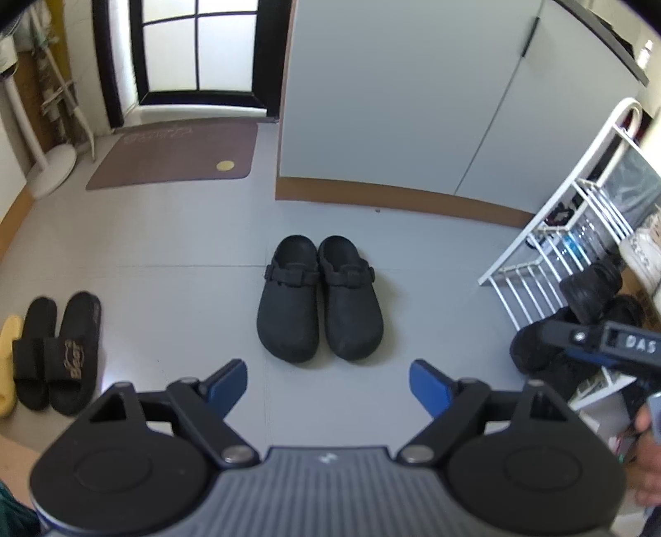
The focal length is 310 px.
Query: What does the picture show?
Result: It shows a gripper facing a pair of black clogs on the tiled floor of an entryway, with other footwear around.
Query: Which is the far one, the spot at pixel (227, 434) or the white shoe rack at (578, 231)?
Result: the white shoe rack at (578, 231)
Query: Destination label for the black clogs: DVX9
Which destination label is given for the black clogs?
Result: DVX9
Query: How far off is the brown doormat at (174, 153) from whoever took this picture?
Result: 0.868 metres
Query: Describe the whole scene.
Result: The view looks down at a light tiled floor in an entryway, with a pair of black clogs in the middle and black slides to the left. A brown mat lies near a dark-framed door with pale panes, and a white rack holding shoes stands on the right beside pale cabinets. Black and blue gripper parts fill the bottom of the view.
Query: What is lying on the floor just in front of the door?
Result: A brown mat
